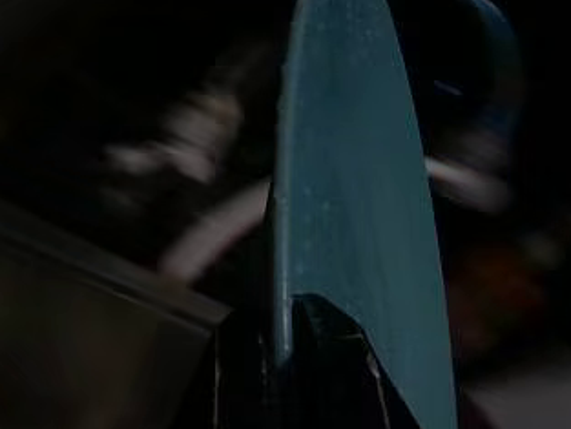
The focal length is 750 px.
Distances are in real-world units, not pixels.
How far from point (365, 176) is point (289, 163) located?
11.3cm

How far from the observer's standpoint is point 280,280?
3.91 inches

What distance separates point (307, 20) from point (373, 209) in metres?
0.097

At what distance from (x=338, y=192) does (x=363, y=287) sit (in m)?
0.035

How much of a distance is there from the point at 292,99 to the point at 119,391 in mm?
479

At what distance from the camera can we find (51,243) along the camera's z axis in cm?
44.4

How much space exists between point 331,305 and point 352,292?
0.345 feet

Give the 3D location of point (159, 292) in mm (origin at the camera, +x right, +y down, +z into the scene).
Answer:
(-88, 55, 514)

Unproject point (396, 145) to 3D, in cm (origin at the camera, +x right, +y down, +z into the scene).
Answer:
(3.5, -2.2, 24.2)

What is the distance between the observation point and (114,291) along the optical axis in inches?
19.14

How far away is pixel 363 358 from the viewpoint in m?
0.084

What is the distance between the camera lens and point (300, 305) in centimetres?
9.5

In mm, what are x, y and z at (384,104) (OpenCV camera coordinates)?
(30, -33, 229)

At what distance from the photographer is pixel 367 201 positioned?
216 mm

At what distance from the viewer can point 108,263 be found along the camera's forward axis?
1.566 ft

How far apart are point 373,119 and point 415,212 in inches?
2.02

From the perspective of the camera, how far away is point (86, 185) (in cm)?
49.5

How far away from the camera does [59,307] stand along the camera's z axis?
467 mm
